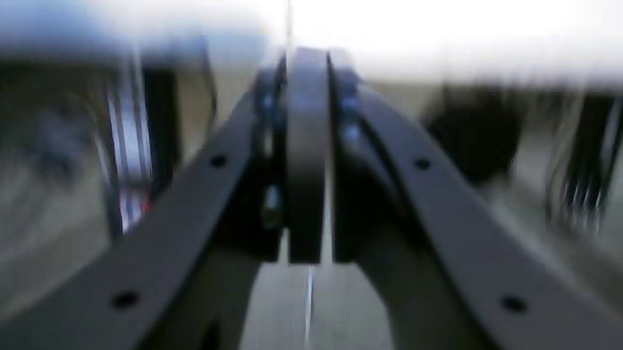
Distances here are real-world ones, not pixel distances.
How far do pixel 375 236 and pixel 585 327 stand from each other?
4.0cm

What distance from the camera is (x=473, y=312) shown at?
5.6cm

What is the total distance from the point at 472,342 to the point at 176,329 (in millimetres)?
35

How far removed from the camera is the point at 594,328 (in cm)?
5.4

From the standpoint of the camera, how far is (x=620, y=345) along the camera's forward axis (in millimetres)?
52

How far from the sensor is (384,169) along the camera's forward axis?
0.08m

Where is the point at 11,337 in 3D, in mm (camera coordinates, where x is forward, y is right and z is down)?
(52, -31, 17)

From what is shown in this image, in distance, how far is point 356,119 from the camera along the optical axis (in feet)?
0.30

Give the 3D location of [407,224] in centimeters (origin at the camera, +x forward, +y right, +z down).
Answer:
(7.5, 1.5, 0.7)

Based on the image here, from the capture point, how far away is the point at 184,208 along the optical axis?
7.4 cm

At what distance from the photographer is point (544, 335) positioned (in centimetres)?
5.3

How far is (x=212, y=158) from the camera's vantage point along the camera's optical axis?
0.09m

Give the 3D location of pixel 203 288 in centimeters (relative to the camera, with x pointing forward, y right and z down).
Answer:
(6.8, -1.5, 1.5)

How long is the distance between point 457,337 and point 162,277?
0.121ft

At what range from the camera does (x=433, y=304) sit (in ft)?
0.22
